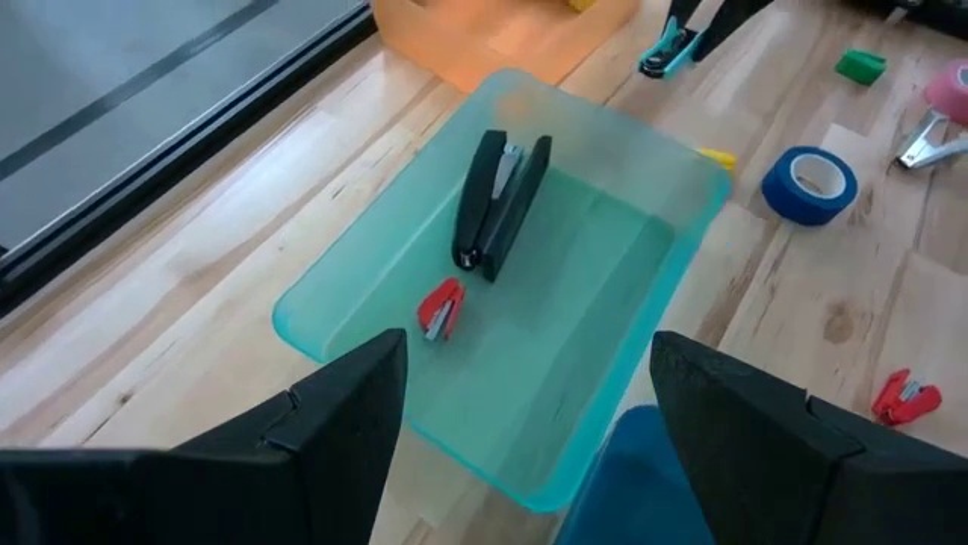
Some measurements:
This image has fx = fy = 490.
(1) Along the camera's left-right direction, which way would the blue roll have to move to get farther from the black stapler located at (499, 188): left or right?
Solution: Right.
(2) If the blue roll swapped spots with whatever lies at the centre of the frame, would the centre item head left or right?
Solution: Right.
